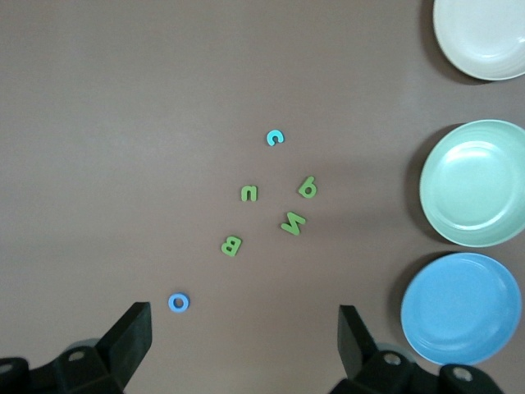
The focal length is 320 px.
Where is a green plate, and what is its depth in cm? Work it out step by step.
Location: (472, 176)
Edges: (472, 122), (472, 246)
Size in pixels = 246 − 122 = 124 px
True size ≈ 19.4 cm
Depth = focal length × true size / size in pixels = 320 × 19.4 / 124 = 50.1 cm
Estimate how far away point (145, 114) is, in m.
0.486
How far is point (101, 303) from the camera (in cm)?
52.4
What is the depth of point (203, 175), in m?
0.501
